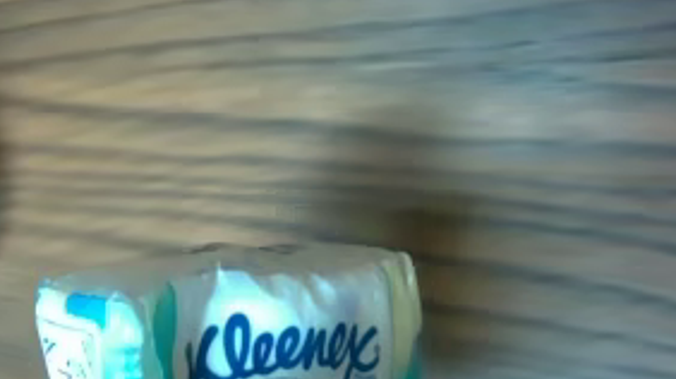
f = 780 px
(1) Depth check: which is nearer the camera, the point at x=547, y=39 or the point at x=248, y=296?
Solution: point at x=248, y=296
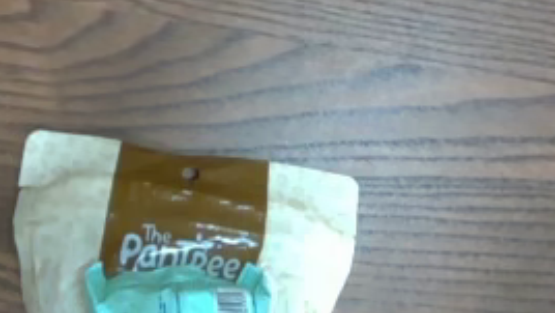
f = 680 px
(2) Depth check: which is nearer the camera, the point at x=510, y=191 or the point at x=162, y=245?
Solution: point at x=162, y=245
